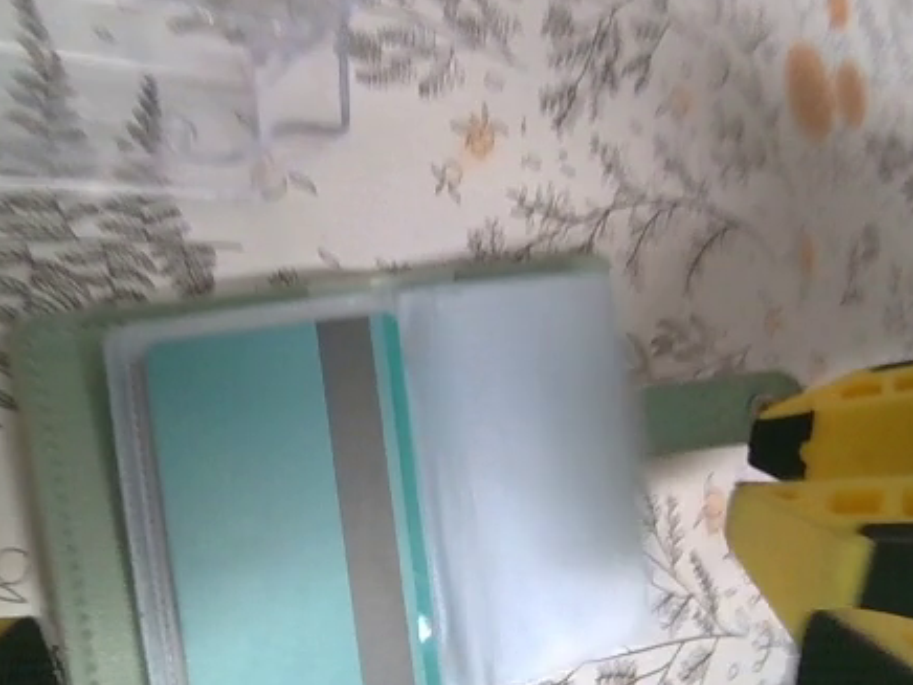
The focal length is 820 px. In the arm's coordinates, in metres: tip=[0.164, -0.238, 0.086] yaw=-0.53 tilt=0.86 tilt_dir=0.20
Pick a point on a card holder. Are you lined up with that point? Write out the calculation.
Card holder: at (65, 541)
Spot straight below the gripper: (168, 570)
Gap right in the image: about -0.017 m
Gap up in the image: about 0.006 m
Image right, in the arm's axes = (cos(yaw), sin(yaw)) = (cos(-0.53), sin(-0.53)) = (0.863, -0.506)
Image up, in the arm's axes = (-sin(yaw), cos(yaw)) = (0.506, 0.863)
Move = gap right * image right + gap up * image up = -0.017 * (0.863, -0.506) + 0.006 * (0.506, 0.863) = (-0.012, 0.014) m
Goal = tip + move = (0.164, -0.238) + (-0.012, 0.014) = (0.152, -0.224) m
Length of the move = sqrt((-0.012)^2 + 0.014^2) = 0.018 m
Lined up (within 0.02 m)? 0.018 < 0.02, so yes
